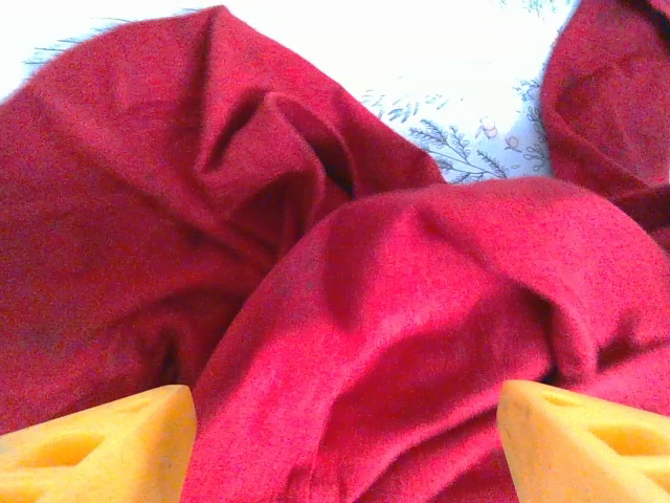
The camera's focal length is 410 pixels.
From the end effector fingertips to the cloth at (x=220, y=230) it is 10.7 cm.
